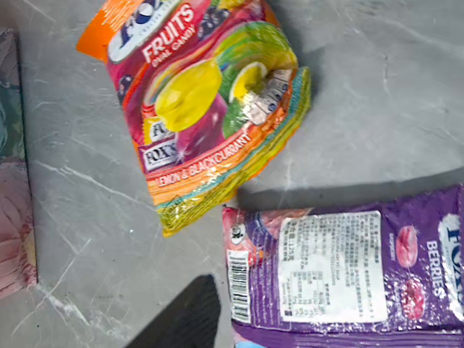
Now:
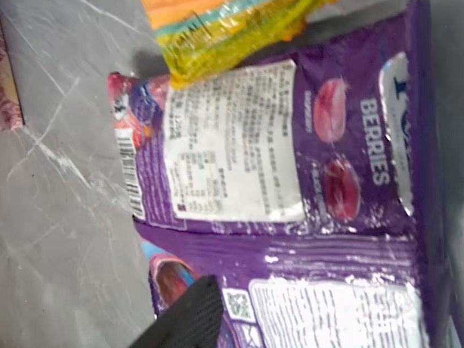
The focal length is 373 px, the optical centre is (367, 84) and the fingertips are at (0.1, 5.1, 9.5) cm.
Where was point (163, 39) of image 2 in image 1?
[160, 209]
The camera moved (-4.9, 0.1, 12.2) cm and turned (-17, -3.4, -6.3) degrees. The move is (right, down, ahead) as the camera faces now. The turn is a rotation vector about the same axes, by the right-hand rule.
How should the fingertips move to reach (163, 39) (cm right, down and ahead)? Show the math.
In image 1: (160, 209)
Lens distortion: small, but non-square pixels can throw off triangulation
Depth: about 11.9 cm
Right of the camera = (x - centre x) * depth / focal length = (163 - 367) * 11.9 / 373 = -6.5 cm
Down from the camera = (y - centre y) * depth / focal length = (39 - 84) * 11.9 / 373 = -1.4 cm
From the fingertips = (right, down, depth) - fingertips = (-6.5, -1.4, 11.9) - (0.1, 5.1, 9.5) = (-6.6, -6.5, 2.4) cm
If I closed now, would that point be between the fingertips? no
